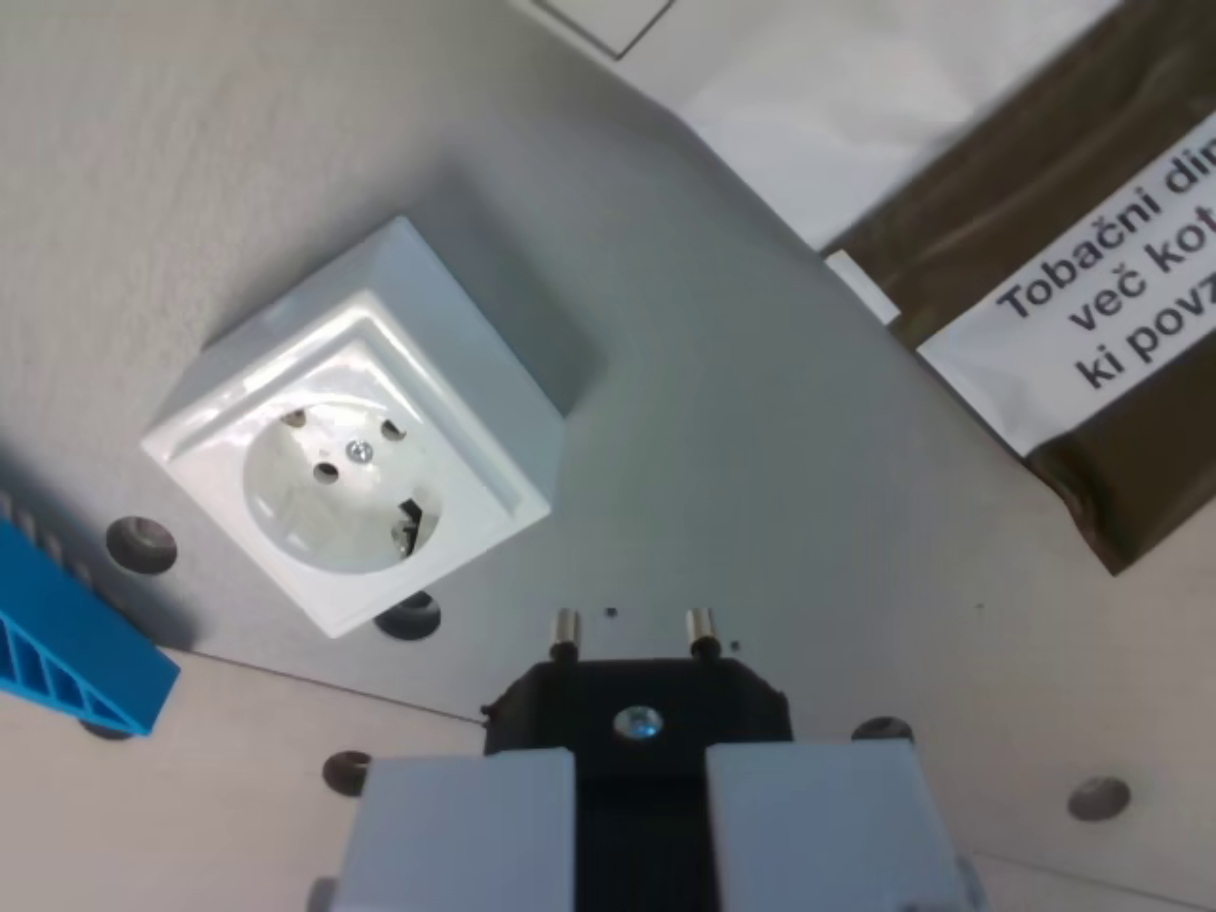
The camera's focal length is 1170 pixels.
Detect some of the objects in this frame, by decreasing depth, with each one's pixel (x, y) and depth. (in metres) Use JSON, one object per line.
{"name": "blue plastic part", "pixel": [65, 650], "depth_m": 0.283}
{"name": "brown tobacco pouch", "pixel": [1055, 266], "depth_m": 0.257}
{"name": "white power socket", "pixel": [365, 436], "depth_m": 0.250}

